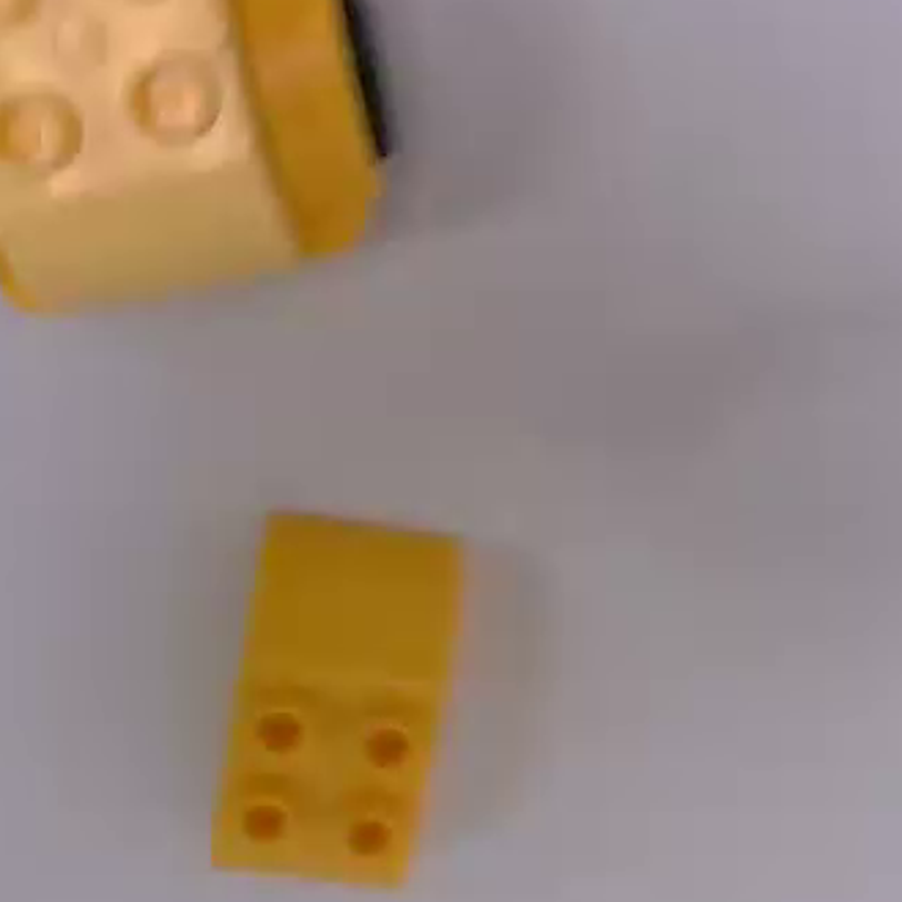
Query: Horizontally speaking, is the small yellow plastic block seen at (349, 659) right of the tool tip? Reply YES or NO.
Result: NO
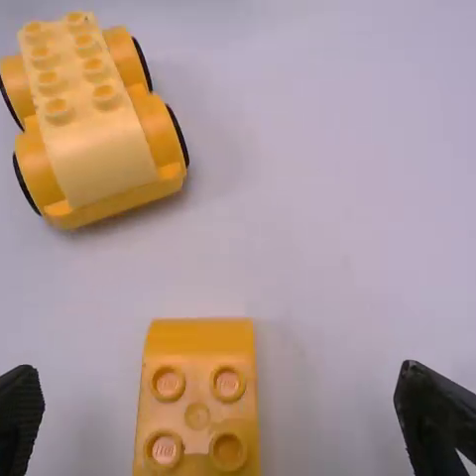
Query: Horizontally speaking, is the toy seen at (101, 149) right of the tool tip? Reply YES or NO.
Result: NO
